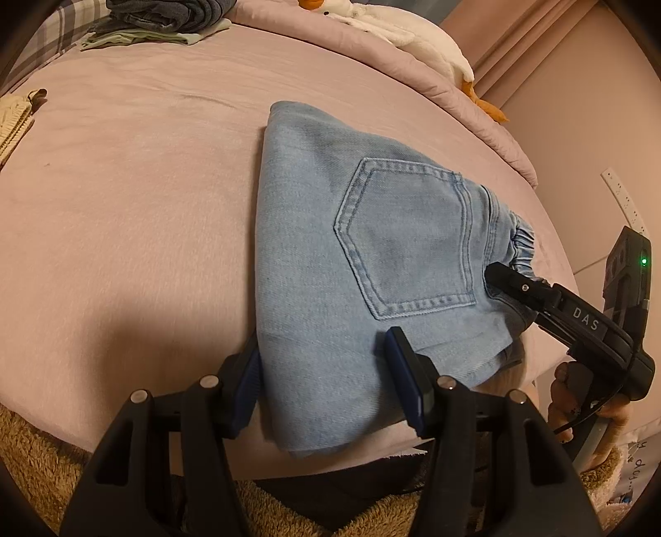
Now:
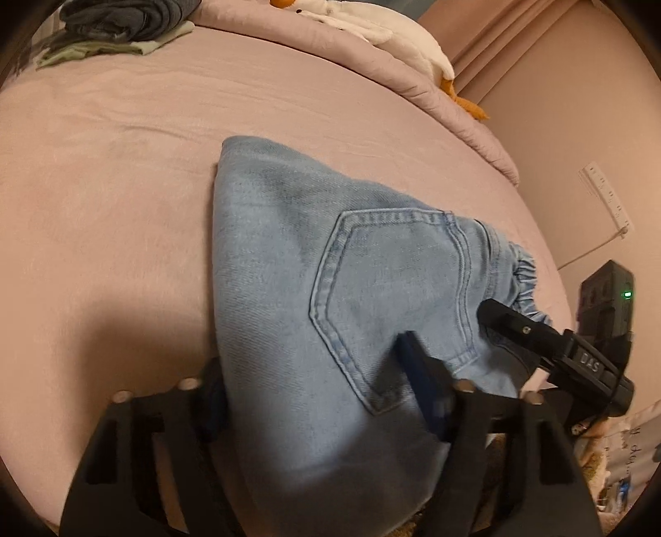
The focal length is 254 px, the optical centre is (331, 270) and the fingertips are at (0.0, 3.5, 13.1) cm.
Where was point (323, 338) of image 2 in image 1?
[343, 246]
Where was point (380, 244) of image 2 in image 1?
[395, 187]
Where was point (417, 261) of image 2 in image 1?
[426, 206]
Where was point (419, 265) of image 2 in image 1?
[427, 209]
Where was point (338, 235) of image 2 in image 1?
[360, 174]
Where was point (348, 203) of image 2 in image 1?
[368, 152]
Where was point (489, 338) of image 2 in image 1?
[488, 290]
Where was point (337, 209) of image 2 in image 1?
[359, 156]
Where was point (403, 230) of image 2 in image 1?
[415, 179]
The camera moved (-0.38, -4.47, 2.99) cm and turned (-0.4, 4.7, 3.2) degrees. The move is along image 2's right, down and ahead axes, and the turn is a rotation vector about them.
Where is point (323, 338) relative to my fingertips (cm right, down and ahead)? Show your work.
In image 1: (343, 246)
Lens distortion: small
Corrected for the turn = (343, 246) rotated by (0.4, -4.7, -3.2) degrees = (321, 244)
Parallax in y = 244 - 338 = -94 px
Pixels from centre = 244 - 270 = -26 px
Depth = (focal length · move down - pixels from centre · move ahead) / parallax = (254 · (-4.47) - (-26) · 2.99) / (-94) = (-1135.38 - (-77.74)) / (-94) = -1057.64 / (-94) = 11.3 cm
Right of the camera = (x - centre x) · depth / focal length = (323 - 331) · 11.3 / 254 = -0.4 cm
Down from the camera = (y - centre y) · depth / focal length = (338 - 270) · 11.3 / 254 = 3.0 cm
Offset = (right, down, depth) - fingertips = (-0.4, 3.0, 11.3) - (0.0, 3.5, 13.1) = (-0.4, -0.5, -1.8) cm
Between the fingers? yes
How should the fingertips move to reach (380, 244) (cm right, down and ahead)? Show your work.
In image 1: (395, 187)
Lens distortion: too large to triangulate
Depth by eye ≈ 12.2 cm
Right of the camera = (x - centre x) · depth / focal length = (380 - 331) · 12.2 / 254 = 2.4 cm
Down from the camera = (y - centre y) · depth / focal length = (244 - 270) · 12.2 / 254 = -1.2 cm
Offset = (right, down, depth) - fingertips = (2.4, -1.2, 12.2) - (0.0, 3.5, 13.1) = (2.4, -4.7, -0.9) cm
Between the fingers? no
